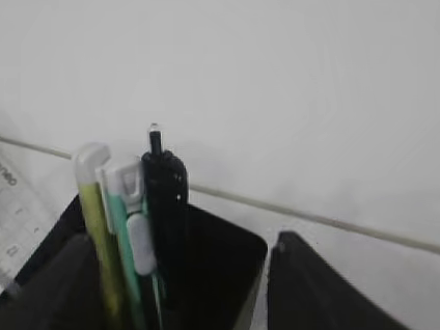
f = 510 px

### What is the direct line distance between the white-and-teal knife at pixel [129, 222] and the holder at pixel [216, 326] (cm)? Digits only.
4.9

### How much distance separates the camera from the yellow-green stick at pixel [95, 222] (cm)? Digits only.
19.0

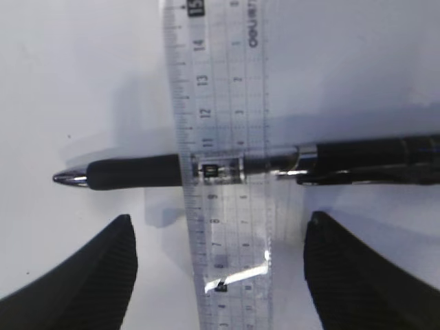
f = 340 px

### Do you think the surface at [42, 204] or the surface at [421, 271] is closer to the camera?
surface at [421, 271]

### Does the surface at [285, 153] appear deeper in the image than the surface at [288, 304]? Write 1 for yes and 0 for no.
0

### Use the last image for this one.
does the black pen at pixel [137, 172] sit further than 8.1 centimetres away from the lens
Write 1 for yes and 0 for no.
1

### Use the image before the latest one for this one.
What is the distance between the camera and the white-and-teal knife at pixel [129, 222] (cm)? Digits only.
18.6

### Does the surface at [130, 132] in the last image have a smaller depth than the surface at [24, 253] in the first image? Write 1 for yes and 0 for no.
1

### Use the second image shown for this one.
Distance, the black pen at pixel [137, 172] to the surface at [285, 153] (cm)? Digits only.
5.2

